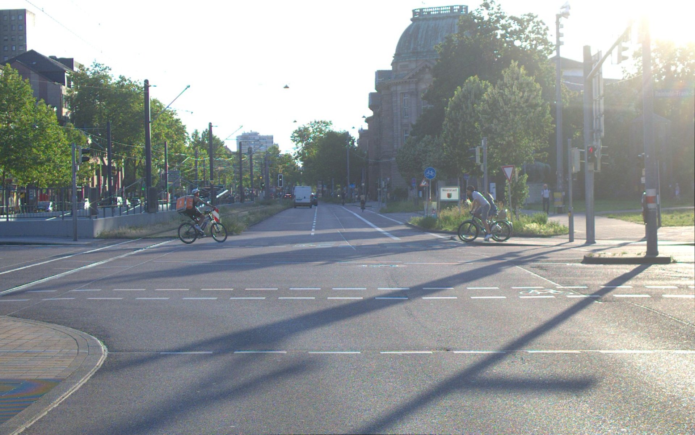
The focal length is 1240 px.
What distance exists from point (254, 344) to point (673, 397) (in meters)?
4.74

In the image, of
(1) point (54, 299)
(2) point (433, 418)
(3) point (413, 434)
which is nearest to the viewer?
(3) point (413, 434)

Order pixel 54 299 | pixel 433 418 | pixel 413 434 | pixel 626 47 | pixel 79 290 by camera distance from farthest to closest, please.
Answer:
1. pixel 626 47
2. pixel 79 290
3. pixel 54 299
4. pixel 433 418
5. pixel 413 434

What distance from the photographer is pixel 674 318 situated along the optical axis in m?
15.2

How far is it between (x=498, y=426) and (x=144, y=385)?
3.22 m

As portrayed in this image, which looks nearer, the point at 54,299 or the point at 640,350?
the point at 640,350

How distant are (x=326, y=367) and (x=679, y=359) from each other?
3342mm

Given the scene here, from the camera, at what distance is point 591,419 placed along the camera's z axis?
8514mm

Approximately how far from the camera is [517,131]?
5514cm

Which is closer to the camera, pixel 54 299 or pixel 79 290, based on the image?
pixel 54 299

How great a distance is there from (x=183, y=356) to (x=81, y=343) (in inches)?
57.4

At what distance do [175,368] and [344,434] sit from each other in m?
3.33

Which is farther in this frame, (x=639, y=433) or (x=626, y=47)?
(x=626, y=47)

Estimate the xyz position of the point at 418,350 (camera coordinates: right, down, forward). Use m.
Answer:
(0.72, 1.34, 12.21)

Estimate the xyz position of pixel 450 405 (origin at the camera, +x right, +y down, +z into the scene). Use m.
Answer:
(0.77, 1.39, 9.06)

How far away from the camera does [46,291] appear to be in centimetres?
2004

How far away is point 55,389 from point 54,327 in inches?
182

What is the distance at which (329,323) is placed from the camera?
1481cm

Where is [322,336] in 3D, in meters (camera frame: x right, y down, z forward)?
(-0.25, 1.35, 13.62)

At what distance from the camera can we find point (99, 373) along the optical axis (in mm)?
10643

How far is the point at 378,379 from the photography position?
10.4 m

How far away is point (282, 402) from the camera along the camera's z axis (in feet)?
30.3

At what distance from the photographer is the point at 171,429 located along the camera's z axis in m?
8.18
